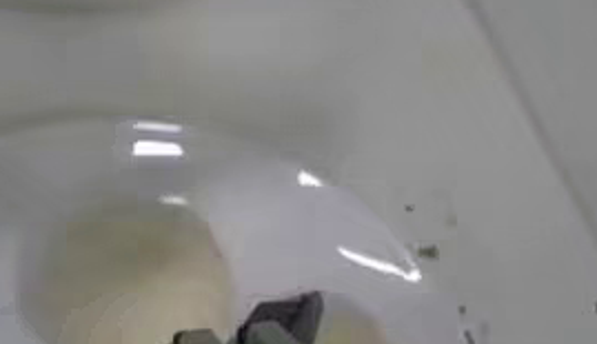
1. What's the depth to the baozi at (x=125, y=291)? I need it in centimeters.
Around 33.7 centimeters
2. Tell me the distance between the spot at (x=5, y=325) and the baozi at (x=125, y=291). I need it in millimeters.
Around 47 millimeters
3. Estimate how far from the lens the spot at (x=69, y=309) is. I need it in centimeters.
Around 32.6 centimeters
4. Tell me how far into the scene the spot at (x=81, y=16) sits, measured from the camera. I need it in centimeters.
Around 38.7 centimeters
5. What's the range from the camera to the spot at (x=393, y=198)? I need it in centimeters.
Around 41.2 centimeters
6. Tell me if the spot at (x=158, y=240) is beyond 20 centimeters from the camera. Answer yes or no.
Yes
